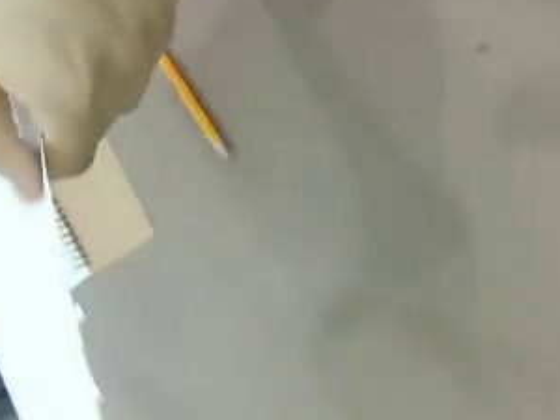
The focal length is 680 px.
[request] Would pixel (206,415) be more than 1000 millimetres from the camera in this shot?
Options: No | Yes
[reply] No
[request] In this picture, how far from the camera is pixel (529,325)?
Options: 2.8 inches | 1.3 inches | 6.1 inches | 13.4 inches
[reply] 13.4 inches
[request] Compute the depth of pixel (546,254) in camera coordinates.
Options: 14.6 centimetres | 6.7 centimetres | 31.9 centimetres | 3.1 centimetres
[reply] 31.9 centimetres
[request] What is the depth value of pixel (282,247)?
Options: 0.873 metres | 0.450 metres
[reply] 0.450 metres
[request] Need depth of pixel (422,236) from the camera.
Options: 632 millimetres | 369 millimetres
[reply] 369 millimetres
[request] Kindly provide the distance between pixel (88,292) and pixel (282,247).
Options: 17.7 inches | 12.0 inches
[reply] 12.0 inches
